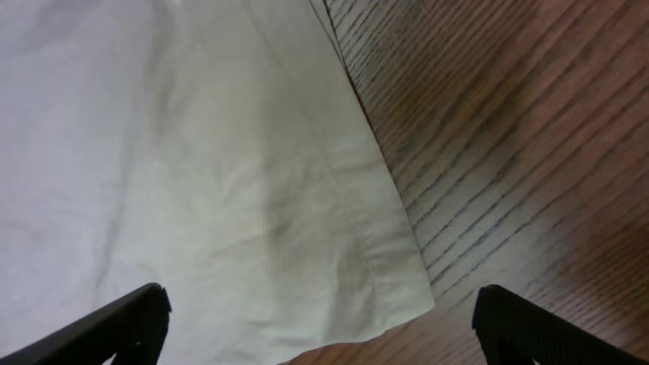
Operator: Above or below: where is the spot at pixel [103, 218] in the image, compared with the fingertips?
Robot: above
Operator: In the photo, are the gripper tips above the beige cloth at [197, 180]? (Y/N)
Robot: N
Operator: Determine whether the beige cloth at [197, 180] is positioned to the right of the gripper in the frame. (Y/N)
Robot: N
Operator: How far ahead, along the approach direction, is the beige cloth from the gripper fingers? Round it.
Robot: 9cm
